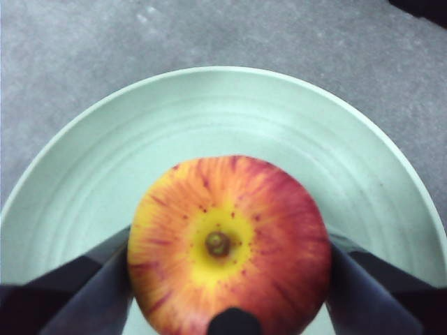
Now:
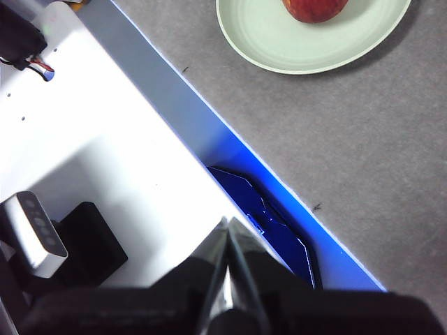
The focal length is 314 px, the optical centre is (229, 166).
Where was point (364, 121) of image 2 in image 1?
out of view
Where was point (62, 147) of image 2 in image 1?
out of view
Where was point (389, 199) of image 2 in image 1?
out of view
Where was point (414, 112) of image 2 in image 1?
out of view
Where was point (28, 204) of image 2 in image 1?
out of view
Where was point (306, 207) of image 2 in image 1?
out of view
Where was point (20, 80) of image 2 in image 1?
out of view
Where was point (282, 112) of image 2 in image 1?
out of view
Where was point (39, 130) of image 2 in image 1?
out of view
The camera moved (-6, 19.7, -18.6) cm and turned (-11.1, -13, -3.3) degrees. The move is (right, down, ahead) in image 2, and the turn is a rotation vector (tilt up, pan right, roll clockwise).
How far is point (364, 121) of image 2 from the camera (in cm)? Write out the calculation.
Same point in image 1: out of view, so can't triangulate
Depth by eye: about 30.7 cm
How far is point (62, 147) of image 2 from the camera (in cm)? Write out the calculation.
Same point in image 1: out of view, so can't triangulate
Depth by eye: about 39.9 cm
